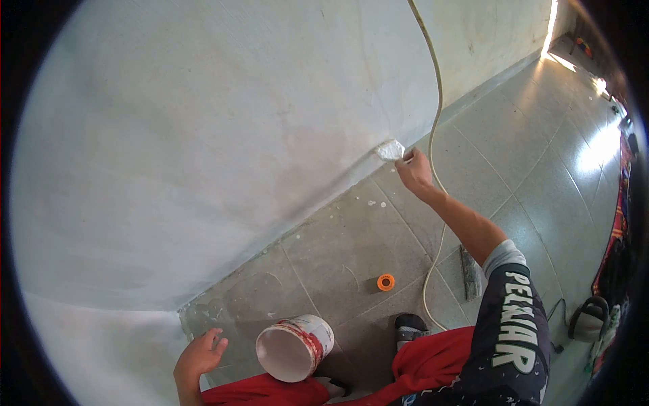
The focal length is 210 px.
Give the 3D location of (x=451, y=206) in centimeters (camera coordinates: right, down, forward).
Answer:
(24.1, 0.3, 35.2)

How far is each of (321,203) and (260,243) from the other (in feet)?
0.848

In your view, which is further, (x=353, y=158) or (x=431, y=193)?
(x=353, y=158)

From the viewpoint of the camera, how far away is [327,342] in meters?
0.529

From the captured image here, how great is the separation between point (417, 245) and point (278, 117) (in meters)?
0.525

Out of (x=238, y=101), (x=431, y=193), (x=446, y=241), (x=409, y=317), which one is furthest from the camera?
(x=446, y=241)

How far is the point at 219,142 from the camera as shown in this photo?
0.998 feet

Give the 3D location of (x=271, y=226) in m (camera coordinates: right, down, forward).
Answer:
(-0.178, 0.068, 0.643)

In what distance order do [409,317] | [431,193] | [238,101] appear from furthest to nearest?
[409,317] > [431,193] > [238,101]

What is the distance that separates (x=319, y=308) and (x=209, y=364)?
423mm

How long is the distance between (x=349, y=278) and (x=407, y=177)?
0.370 meters

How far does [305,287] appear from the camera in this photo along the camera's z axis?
66.5cm

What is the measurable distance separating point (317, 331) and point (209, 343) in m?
0.322

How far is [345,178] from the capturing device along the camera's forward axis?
2.112ft

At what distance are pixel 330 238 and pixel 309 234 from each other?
0.268 feet

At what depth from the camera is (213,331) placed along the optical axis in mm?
356

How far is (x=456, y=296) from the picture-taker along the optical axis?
505 millimetres

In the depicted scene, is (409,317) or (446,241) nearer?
(409,317)

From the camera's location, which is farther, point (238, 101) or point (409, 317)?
point (409, 317)

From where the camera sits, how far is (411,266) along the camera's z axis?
583 mm

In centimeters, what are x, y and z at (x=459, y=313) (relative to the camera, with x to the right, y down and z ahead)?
(40.9, 33.6, 48.6)

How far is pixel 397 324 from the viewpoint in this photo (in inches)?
20.35

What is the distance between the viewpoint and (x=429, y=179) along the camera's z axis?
41.9 centimetres
